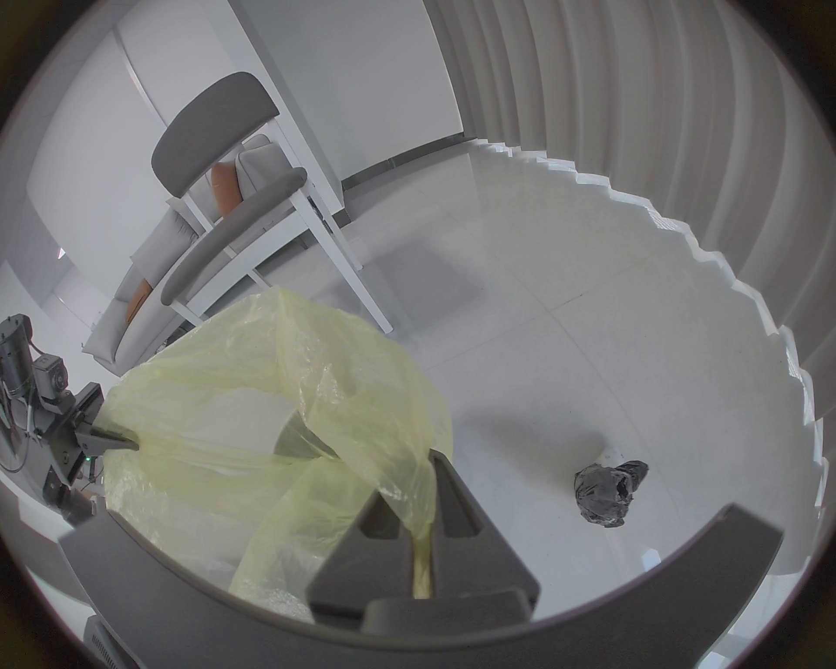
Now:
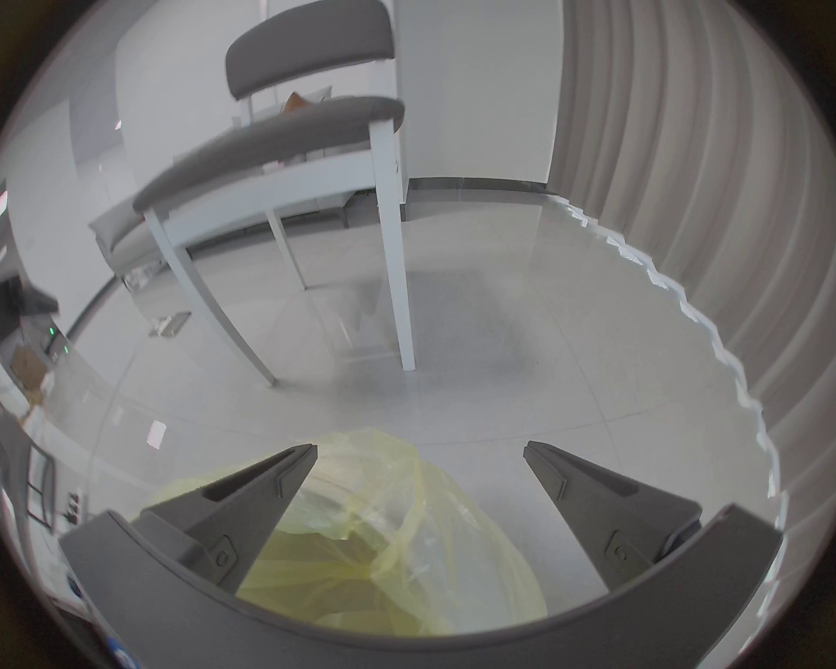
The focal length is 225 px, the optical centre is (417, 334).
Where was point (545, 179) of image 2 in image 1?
[461, 128]
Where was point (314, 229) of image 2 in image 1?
[281, 260]
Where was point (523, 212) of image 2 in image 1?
[450, 167]
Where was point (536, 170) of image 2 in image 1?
[450, 125]
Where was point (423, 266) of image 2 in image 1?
[376, 253]
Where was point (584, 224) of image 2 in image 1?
[510, 154]
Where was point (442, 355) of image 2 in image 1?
[410, 312]
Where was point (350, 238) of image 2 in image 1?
[314, 255]
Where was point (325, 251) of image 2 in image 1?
[298, 274]
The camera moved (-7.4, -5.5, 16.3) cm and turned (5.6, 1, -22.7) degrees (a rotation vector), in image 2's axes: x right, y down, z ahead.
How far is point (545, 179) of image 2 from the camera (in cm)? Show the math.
Same point in image 1: (461, 128)
Lens distortion: too large to triangulate
Depth by eye ≈ 147.8 cm
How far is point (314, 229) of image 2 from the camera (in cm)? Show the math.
Same point in image 1: (281, 260)
Lens distortion: too large to triangulate
Depth by eye ≈ 117.2 cm
